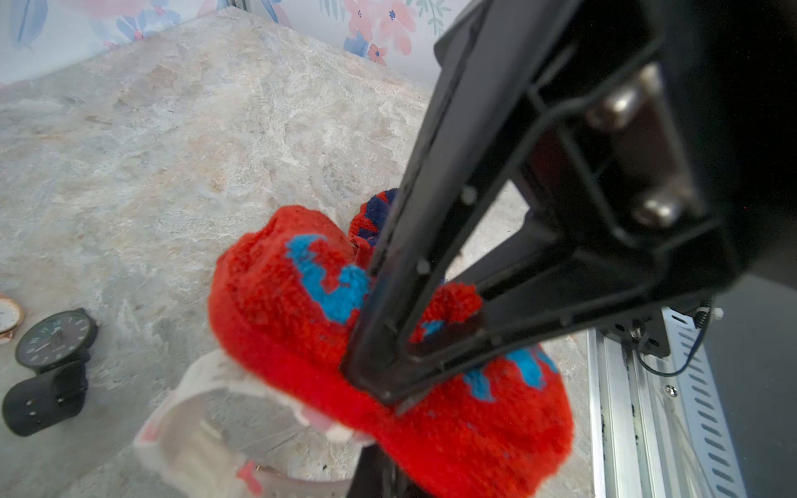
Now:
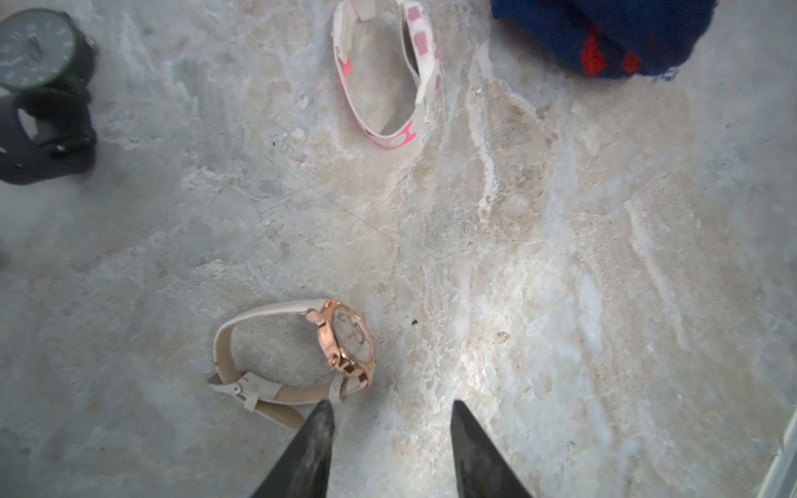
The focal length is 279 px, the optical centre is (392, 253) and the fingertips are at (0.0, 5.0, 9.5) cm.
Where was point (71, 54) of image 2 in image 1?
[85, 334]
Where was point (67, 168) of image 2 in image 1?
[66, 413]
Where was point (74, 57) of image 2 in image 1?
[86, 336]
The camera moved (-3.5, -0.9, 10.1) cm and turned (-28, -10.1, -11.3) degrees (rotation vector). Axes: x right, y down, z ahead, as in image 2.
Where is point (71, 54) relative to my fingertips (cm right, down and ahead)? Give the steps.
Same point in image 1: (85, 334)
Lens distortion: small
Corrected for the turn = (85, 334) rotated by (28, 10.1, 11.3) degrees = (174, 143)
Disparity in x = 174 - 71 = 103 px
Pixels from centre = 174 - 392 = -218 px
Depth = (focal length * move right - pixels from centre * move ahead) / disparity = (279 * (-3.5) - (-218) * 10.1) / 103 = (-976.5 - (-2201.8)) / 103 = 1225.3 / 103 = 11.9 cm
Right of the camera ≈ -13.7 cm
Down from the camera ≈ -8.1 cm
Offset = (right, down, depth) - fingertips = (-13.7, -8.1, 11.9) - (0.0, 5.0, 9.5) = (-13.7, -13.1, 2.4) cm
Between the fingers? no
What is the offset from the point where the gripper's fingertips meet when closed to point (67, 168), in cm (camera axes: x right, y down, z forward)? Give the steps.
Same point in image 1: (66, 413)
Lens distortion: small
Corrected for the turn = (66, 413) rotated by (28, 10.1, 11.3) degrees = (175, 205)
Disparity in x = 175 - 67 = 108 px
Pixels from centre = 175 - 392 = -217 px
Depth = (focal length * move right - pixels from centre * move ahead) / disparity = (279 * (-3.5) - (-217) * 10.1) / 108 = (-976.5 - (-2191.7)) / 108 = 1215.2 / 108 = 11.3 cm
Right of the camera = (x - centre x) * depth / focal length = (67 - 392) * 11.3 / 279 = -13.2 cm
Down from the camera = (y - centre y) * depth / focal length = (168 - 253) * 11.3 / 279 = -3.4 cm
Offset = (right, down, depth) - fingertips = (-13.2, -3.4, 11.3) - (0.0, 5.0, 9.5) = (-13.2, -8.4, 1.8) cm
Between the fingers? no
